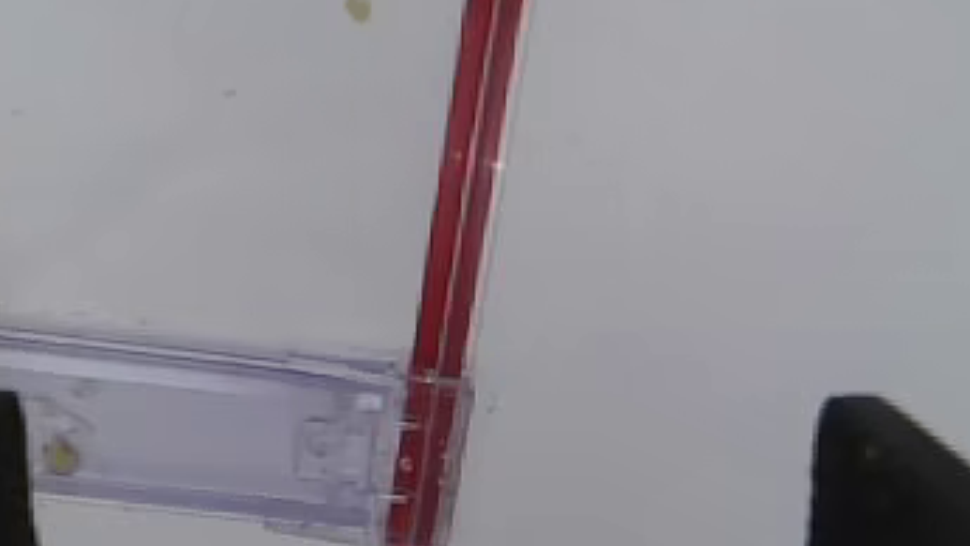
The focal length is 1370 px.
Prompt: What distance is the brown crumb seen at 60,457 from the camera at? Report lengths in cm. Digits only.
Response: 27.2

